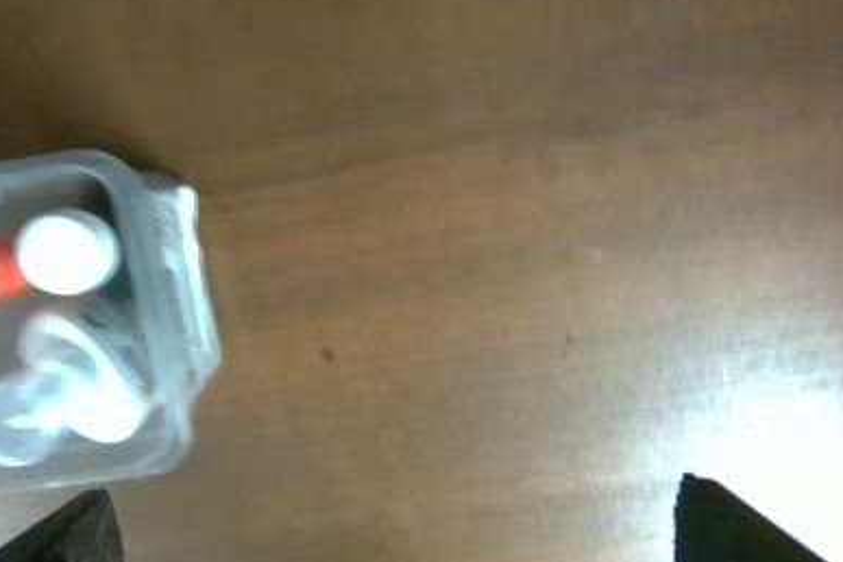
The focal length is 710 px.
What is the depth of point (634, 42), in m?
0.34
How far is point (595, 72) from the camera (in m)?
0.35
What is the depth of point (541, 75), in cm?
34.8
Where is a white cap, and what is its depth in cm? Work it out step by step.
Pixel: (66, 240)
Edge pixels: (18, 265), (117, 240)
Size in pixels = √((117 − 18)² + (265 − 240)²) = 102 px
Actual size ≈ 3.7 cm
Distance from the camera = focal length × actual size / size in pixels = 710 × 3.7 / 102 = 25.8 cm
